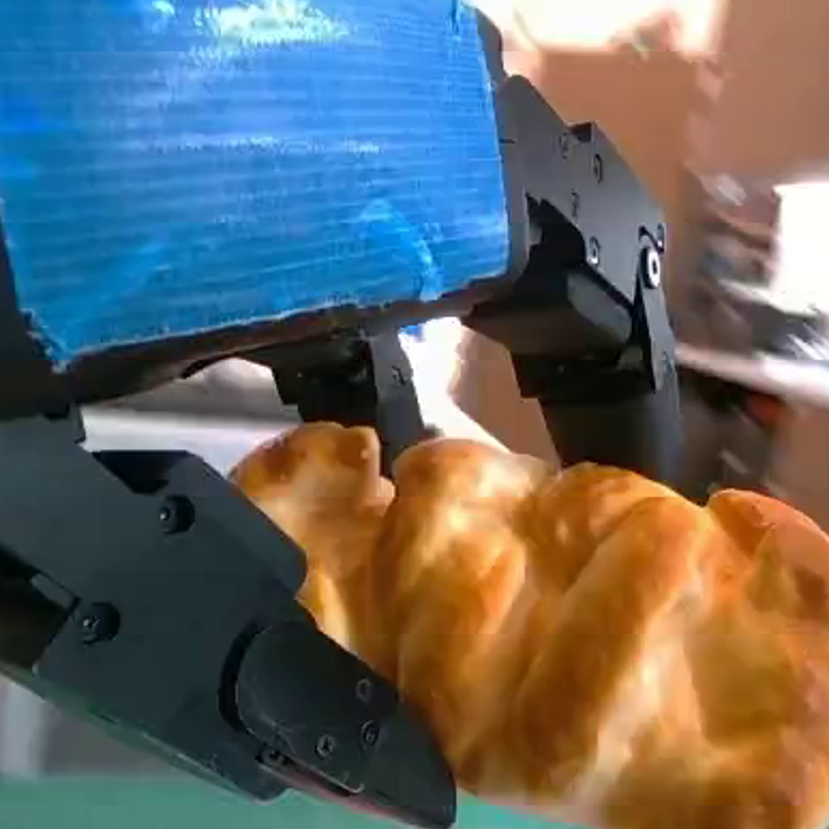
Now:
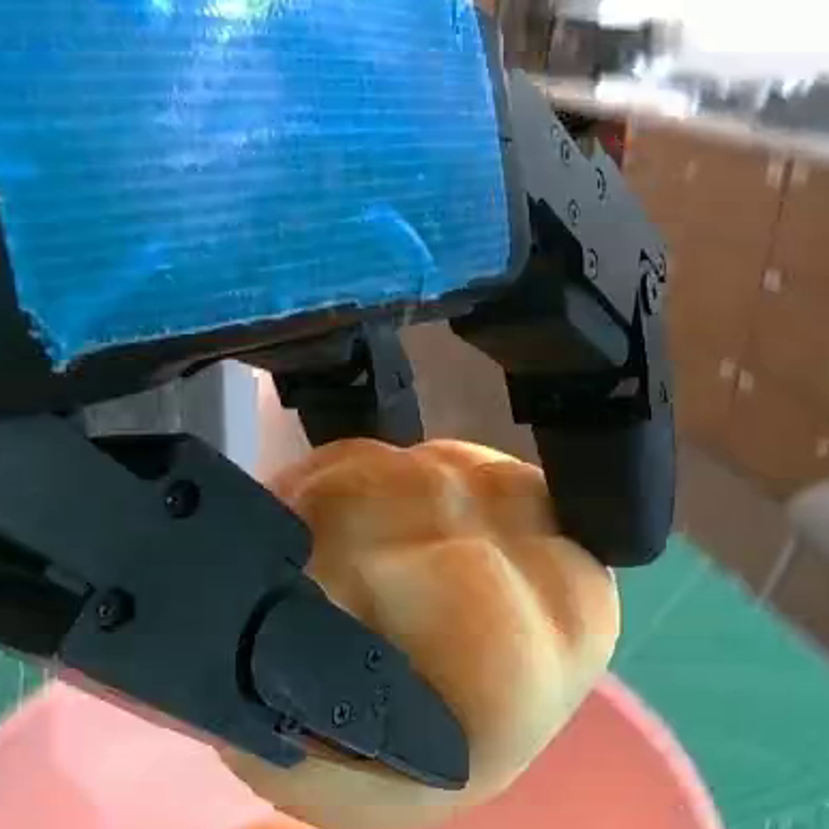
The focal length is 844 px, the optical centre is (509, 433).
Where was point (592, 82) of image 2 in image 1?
[755, 360]
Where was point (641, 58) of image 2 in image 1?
[807, 343]
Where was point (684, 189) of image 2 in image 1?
out of view
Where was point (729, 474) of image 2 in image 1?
out of view
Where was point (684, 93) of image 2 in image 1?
out of view
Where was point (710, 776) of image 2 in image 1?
out of view
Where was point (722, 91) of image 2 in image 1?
out of view
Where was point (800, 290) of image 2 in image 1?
out of view
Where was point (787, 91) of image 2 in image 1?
out of view
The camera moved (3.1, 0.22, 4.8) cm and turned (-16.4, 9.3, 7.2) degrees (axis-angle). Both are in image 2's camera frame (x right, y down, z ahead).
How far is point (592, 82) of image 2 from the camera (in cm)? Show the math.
In image 1: (755, 360)
Lens distortion: small
Corrected for the turn = (755, 360) rotated by (16.4, -9.3, -7.2) degrees = (597, 86)
Shift in x = 597 - 592 = 5 px, too small to triangulate
Depth ≈ 286.7 cm
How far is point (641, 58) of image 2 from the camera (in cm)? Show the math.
In image 1: (807, 343)
Lens distortion: small
Corrected for the turn = (807, 343) rotated by (16.4, -9.3, -7.2) degrees = (647, 63)
Shift in x = 647 - 641 = 6 px, too small to triangulate
Depth ≈ 277.4 cm
